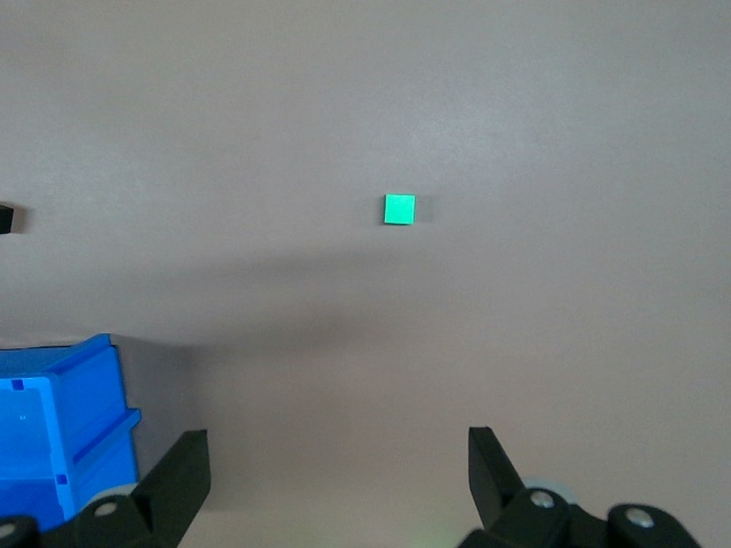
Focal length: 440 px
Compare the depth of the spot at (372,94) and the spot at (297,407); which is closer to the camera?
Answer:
the spot at (372,94)
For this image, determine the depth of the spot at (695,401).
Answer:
59.6cm
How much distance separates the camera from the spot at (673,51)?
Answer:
51.6cm
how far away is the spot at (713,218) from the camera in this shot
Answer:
54.9cm
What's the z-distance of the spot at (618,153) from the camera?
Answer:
54.1cm
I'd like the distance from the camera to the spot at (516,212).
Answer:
56.1cm
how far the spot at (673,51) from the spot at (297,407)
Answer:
65.4cm
